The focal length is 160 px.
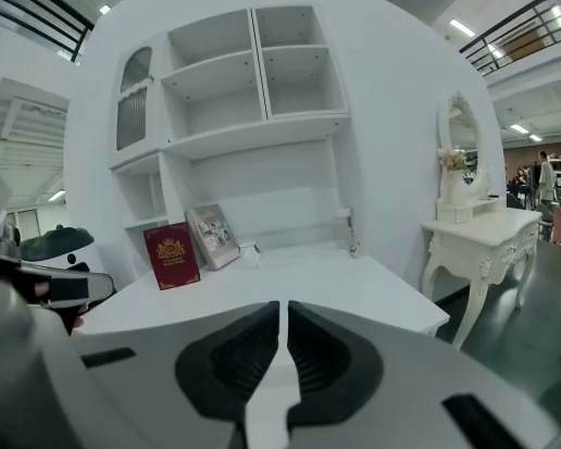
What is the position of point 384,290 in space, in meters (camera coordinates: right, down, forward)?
(0.262, 0.169, 0.360)

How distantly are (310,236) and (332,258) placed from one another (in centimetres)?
22.3

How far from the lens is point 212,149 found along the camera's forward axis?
64.3 cm

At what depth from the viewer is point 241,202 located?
2.589 feet

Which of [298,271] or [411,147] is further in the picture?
[411,147]

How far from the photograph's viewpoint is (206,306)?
40.9cm

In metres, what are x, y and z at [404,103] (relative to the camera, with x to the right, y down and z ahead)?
(0.724, -0.697, 0.677)

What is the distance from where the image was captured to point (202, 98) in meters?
0.661

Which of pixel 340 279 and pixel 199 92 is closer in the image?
pixel 340 279

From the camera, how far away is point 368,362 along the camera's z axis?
44 mm

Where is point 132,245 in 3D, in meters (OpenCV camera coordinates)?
(-0.667, 0.097, 0.590)

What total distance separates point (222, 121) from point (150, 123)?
34.0 centimetres

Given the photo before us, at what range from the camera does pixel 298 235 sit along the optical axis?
814 mm

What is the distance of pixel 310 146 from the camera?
73.9 centimetres

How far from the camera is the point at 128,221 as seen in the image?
0.587 meters

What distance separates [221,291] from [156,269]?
26.4 cm

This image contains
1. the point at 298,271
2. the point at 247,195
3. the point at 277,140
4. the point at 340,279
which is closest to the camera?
the point at 340,279

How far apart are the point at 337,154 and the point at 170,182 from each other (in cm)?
71.7

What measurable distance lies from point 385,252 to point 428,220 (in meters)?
0.373

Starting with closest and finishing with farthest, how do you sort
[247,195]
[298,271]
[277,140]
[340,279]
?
[340,279] → [298,271] → [277,140] → [247,195]

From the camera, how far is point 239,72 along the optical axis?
0.537 metres

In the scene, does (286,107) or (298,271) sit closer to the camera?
(298,271)

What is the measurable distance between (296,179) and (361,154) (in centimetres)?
33.3
